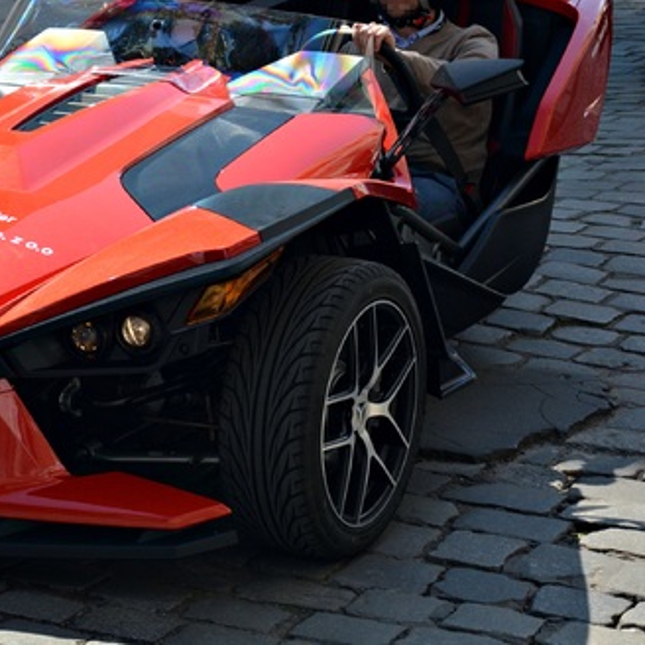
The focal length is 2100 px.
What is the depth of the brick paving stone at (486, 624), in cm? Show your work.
Edges: (451, 613), (538, 631)
Physical size: about 20.1 cm
Apparent size = sqrt((538 - 451)^2 + (631 - 613)^2) = 89 px
Depth = focal length * physical size / apparent size = 2100 * 20.1 / 89 = 474.3 cm
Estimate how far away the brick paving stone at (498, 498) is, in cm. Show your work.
Edges: (448, 492), (561, 504)
Physical size: about 29.8 cm
Apparent size = sqrt((561 - 448)^2 + (504 - 492)^2) = 114 px
Depth = focal length * physical size / apparent size = 2100 * 29.8 / 114 = 548.9 cm
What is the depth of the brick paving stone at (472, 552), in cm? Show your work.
Edges: (430, 553), (526, 544)
Physical size: about 24.0 cm
Apparent size = sqrt((526 - 430)^2 + (553 - 544)^2) = 96 px
Depth = focal length * physical size / apparent size = 2100 * 24.0 / 96 = 525.0 cm
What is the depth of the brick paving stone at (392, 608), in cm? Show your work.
Edges: (354, 601), (446, 613)
Physical size: about 21.2 cm
Apparent size = sqrt((446 - 354)^2 + (613 - 601)^2) = 93 px
Depth = focal length * physical size / apparent size = 2100 * 21.2 / 93 = 478.7 cm
